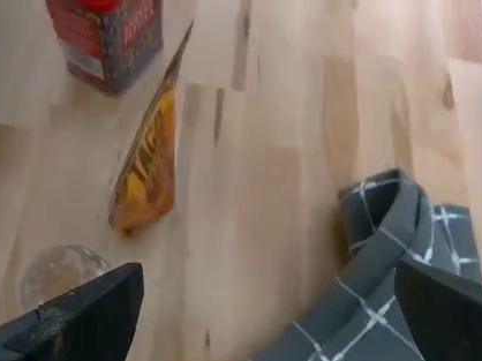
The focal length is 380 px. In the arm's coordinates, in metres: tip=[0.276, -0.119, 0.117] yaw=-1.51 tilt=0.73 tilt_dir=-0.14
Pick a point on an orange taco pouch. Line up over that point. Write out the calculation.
Orange taco pouch: at (149, 163)
Spot straight below the gripper: (211, 314)
Offset right in the image: about -0.039 m
Offset up in the image: about 0.062 m
Image right, in the arm's axes = (cos(yaw), sin(yaw)) = (cos(-1.51), sin(-1.51)) = (0.061, -0.998)
Image up, in the arm's axes = (-sin(yaw), cos(yaw)) = (0.998, 0.061)
Move = offset right * image right + offset up * image up = -0.039 * (0.061, -0.998) + 0.062 * (0.998, 0.061) = (0.059, 0.043) m
New position = tip + move = (0.276, -0.119) + (0.059, 0.043) = (0.335, -0.076) m
Length of the move = sqrt(0.059^2 + 0.043^2) = 0.073 m
Lined up before the move (within 0.02 m)? 0.073 >= 0.02, so no
